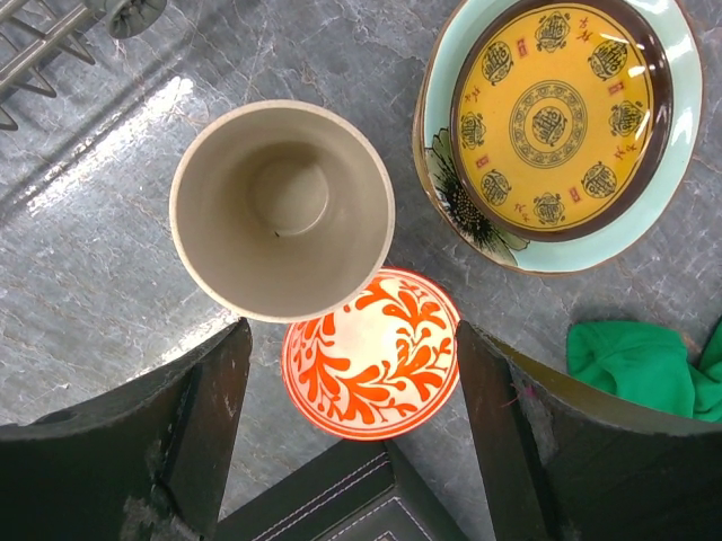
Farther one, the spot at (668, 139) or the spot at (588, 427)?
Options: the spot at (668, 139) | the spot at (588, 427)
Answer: the spot at (668, 139)
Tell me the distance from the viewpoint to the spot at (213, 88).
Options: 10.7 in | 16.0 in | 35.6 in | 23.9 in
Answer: 10.7 in
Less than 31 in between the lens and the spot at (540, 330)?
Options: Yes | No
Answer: Yes
